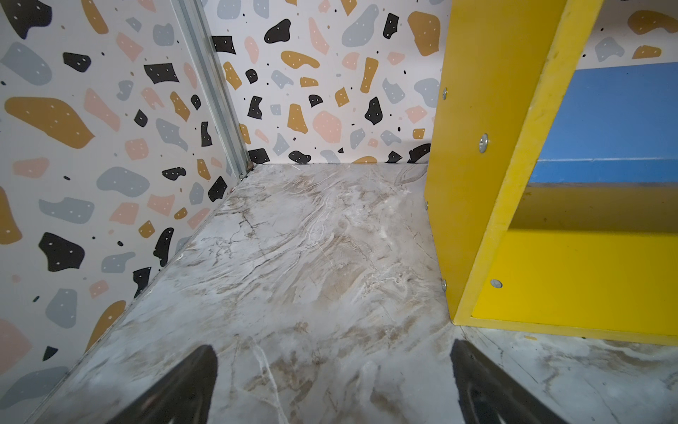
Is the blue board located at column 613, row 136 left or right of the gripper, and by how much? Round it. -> 15 centimetres right
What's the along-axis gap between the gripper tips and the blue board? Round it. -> 7 centimetres
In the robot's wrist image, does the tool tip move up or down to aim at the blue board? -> up
